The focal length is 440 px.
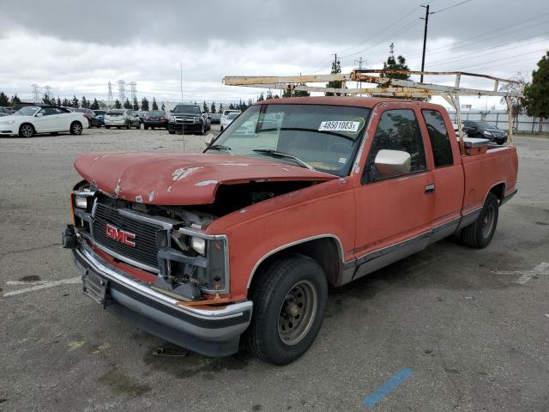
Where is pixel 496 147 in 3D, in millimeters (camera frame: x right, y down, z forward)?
(3172, -841, 6293)

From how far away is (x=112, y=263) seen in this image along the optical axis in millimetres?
3133

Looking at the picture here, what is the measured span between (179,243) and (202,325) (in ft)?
1.62

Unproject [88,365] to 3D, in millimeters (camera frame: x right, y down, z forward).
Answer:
(-1278, 1095, 3027)

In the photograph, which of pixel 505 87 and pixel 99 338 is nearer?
pixel 99 338

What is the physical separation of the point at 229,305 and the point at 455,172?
3.14 m

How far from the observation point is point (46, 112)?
21.6 m

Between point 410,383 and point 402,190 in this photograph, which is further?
point 402,190

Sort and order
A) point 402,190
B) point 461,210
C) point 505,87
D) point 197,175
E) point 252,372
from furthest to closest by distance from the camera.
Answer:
point 505,87 > point 461,210 > point 402,190 > point 252,372 > point 197,175

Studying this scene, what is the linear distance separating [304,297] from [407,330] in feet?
3.32

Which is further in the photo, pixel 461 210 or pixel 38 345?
pixel 461 210

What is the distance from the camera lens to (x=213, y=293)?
251cm

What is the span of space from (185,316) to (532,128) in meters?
52.8

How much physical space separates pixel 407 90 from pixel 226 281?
4.05 m

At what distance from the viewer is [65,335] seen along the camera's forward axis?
11.2 feet

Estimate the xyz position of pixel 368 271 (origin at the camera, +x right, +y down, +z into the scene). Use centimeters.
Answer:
(78, 55, 367)

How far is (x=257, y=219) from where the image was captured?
2.60 meters

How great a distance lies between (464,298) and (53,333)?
3.65m

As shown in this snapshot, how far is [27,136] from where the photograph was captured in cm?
2091

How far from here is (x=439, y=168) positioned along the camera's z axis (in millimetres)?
4348

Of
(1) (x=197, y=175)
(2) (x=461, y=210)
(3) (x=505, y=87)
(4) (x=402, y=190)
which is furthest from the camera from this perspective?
(3) (x=505, y=87)

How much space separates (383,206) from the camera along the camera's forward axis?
358 centimetres

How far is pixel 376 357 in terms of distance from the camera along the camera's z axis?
10.4 ft
